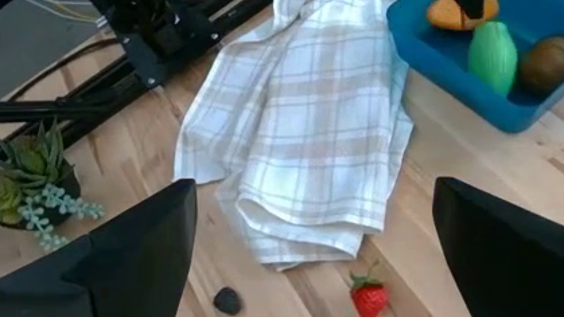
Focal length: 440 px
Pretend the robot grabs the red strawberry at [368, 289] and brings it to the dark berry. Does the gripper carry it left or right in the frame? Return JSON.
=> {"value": "left"}
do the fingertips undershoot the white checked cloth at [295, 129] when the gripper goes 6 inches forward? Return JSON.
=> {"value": true}
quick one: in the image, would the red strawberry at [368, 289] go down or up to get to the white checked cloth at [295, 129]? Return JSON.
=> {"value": "up"}
